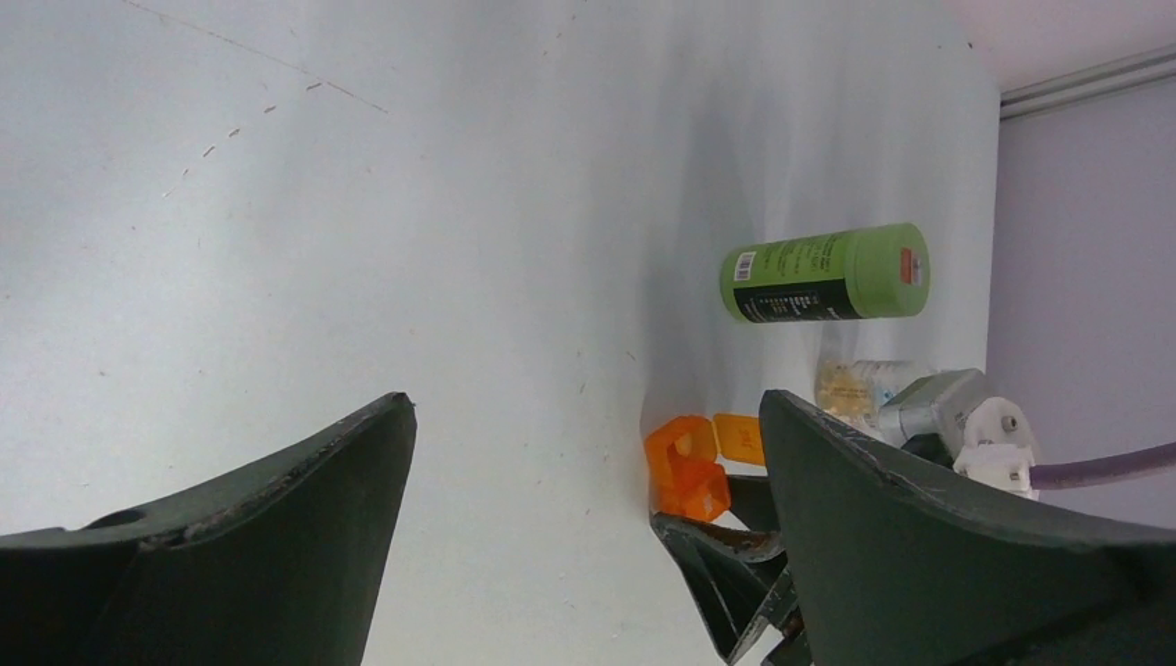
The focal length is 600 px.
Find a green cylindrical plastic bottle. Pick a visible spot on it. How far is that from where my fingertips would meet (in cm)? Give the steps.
Where the fingertips would meet: at (585, 410), depth ≈ 14.9 cm
Green cylindrical plastic bottle: at (846, 274), depth ≈ 31.2 cm
Forward = object depth - fingertip depth = 31.2 - 14.9 = 16.3 cm
Right of the fingertips ≈ 13.5 cm
Down from the fingertips ≈ -5.0 cm
Distance = √(forward² + right² + down²) = √(16.3² + 13.5² + (-5.0)²) = 21.7 cm
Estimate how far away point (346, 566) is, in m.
0.108
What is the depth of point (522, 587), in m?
0.277
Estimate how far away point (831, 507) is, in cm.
10.5
